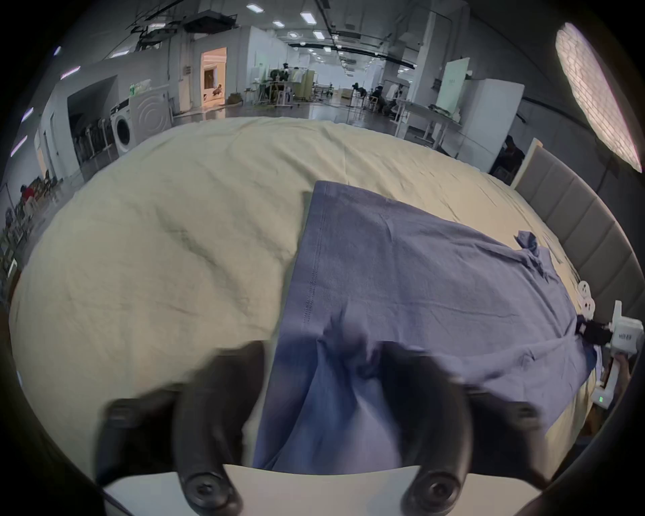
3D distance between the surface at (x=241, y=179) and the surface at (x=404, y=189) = 271 mm
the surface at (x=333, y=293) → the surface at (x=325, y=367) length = 60 mm
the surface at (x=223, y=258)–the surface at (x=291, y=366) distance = 114 mm
